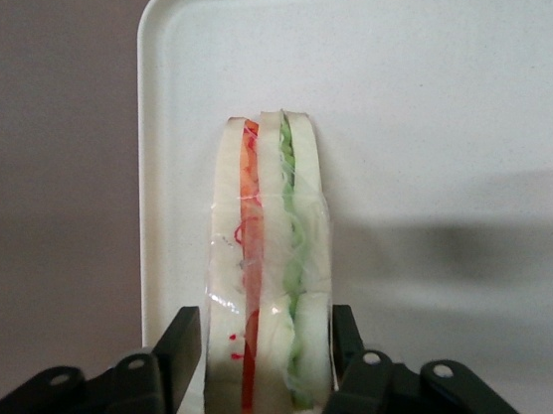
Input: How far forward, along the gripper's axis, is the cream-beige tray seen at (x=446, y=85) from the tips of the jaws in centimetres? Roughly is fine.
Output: approximately 5 centimeters
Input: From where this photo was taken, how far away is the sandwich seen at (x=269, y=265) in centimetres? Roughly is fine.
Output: approximately 14 centimeters
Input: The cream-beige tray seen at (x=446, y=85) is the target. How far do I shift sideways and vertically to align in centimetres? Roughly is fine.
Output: 9 centimeters right and 9 centimeters up
